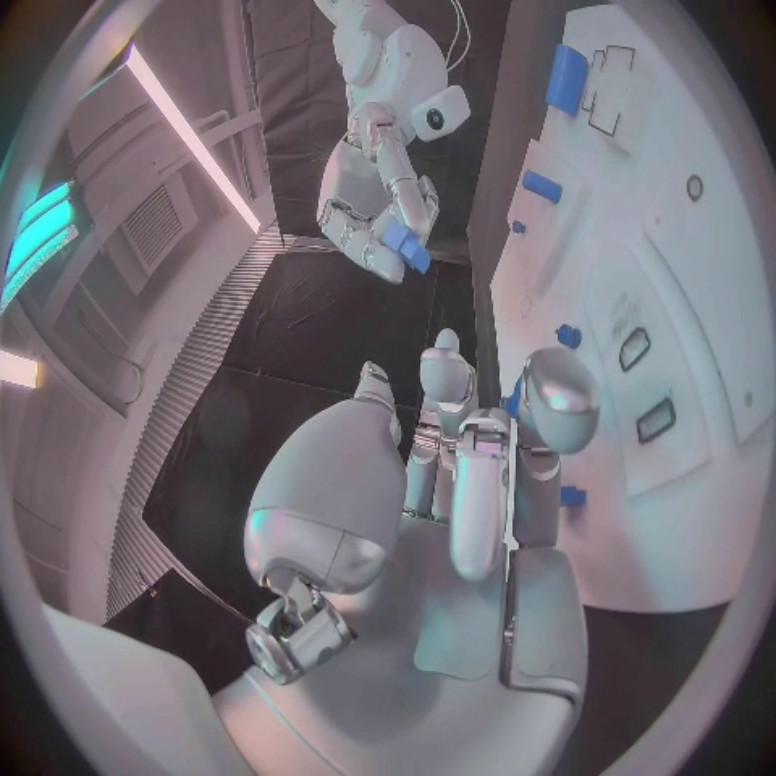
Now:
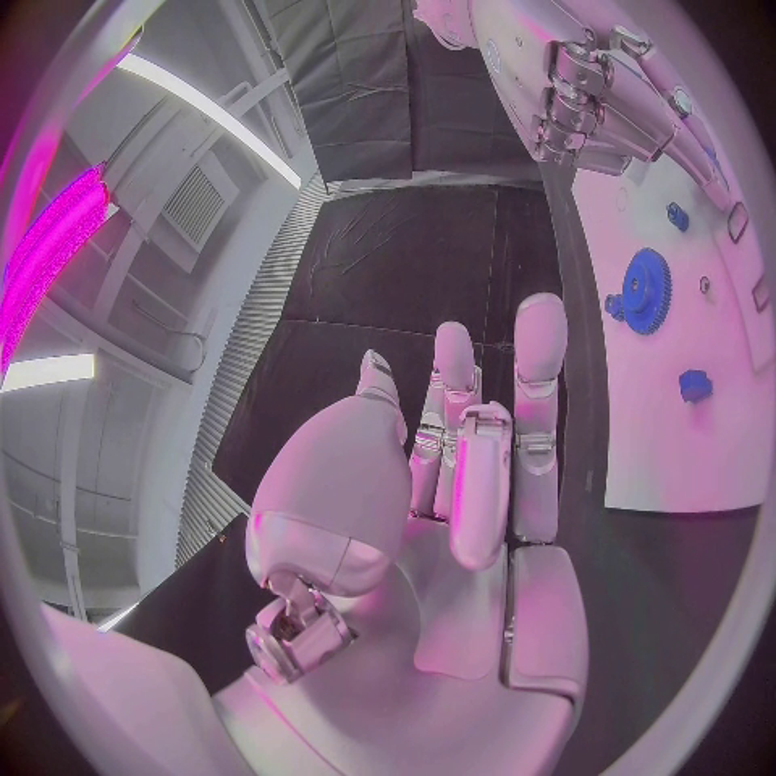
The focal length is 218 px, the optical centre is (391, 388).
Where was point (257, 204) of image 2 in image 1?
[214, 239]
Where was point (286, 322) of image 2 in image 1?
[227, 369]
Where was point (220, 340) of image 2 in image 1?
[159, 375]
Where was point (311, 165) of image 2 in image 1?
[270, 213]
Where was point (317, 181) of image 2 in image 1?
[274, 231]
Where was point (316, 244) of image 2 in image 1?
[264, 295]
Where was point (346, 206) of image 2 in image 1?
[299, 261]
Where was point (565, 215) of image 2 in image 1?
[488, 307]
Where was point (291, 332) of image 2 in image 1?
[231, 382]
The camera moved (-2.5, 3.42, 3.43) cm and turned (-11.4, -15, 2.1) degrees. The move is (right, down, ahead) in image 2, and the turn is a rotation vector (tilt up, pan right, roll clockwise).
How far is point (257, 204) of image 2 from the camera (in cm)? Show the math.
In image 1: (214, 239)
Lens distortion: too large to triangulate
Depth ~ 171.2 cm
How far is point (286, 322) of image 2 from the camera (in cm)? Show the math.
In image 1: (227, 369)
Lens distortion: too large to triangulate
Depth ~ 116.2 cm
